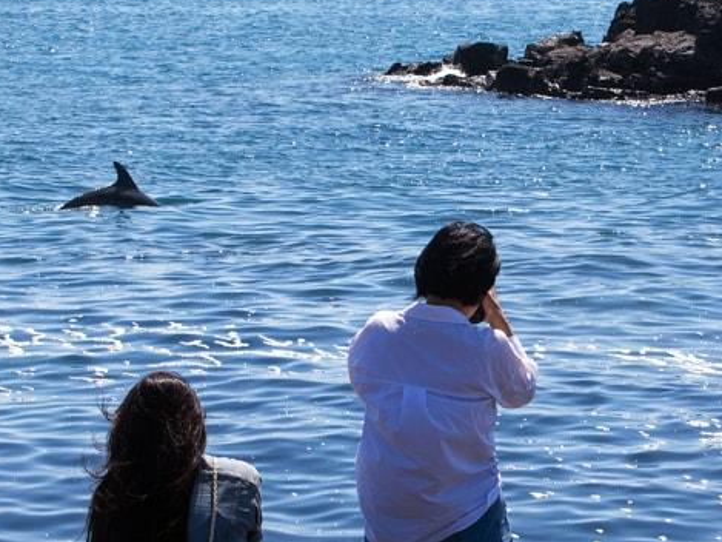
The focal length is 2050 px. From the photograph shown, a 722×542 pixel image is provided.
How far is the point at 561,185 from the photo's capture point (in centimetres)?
3313

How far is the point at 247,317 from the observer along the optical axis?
2121 cm

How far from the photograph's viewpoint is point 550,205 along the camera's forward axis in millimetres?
30672

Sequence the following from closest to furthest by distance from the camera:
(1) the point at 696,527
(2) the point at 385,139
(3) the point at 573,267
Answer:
(1) the point at 696,527 → (3) the point at 573,267 → (2) the point at 385,139

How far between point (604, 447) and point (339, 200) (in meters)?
15.8

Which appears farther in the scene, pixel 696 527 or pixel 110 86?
pixel 110 86

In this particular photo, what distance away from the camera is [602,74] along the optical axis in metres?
49.1

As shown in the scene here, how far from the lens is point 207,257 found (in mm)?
25666

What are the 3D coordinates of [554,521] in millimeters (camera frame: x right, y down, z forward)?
(1321, 1704, 13877)

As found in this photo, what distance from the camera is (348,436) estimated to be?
1612cm

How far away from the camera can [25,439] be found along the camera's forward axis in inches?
627

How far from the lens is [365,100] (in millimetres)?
48504

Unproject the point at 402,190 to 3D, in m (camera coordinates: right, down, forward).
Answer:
(0.66, -1.29, 32.60)

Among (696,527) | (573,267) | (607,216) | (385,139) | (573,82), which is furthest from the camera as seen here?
(573,82)

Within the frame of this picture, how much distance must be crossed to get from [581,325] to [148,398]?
554 inches

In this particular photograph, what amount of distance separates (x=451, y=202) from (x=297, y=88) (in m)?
22.4

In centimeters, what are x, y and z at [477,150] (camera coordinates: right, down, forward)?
(218, -224, 3805)

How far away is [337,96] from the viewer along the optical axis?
50060 millimetres

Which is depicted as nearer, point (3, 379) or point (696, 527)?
point (696, 527)

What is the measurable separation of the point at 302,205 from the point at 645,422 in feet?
48.2

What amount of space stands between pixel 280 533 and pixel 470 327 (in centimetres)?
683

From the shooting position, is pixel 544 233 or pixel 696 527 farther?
pixel 544 233

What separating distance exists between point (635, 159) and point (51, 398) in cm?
2112
